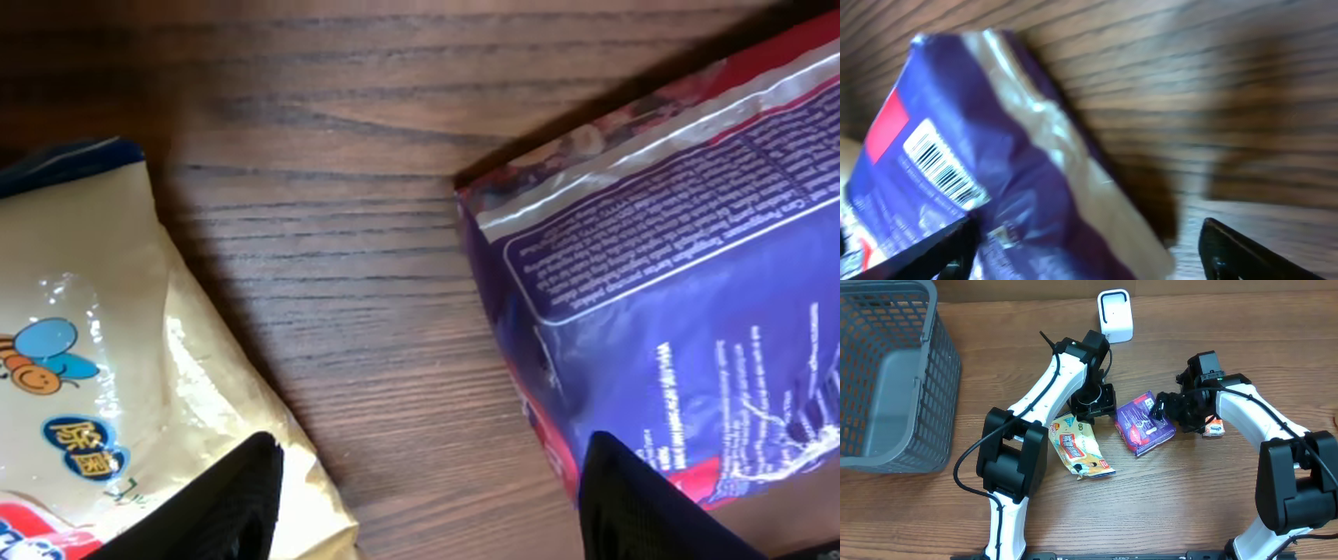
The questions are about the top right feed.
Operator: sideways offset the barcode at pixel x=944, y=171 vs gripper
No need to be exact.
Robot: 2 inches to the left
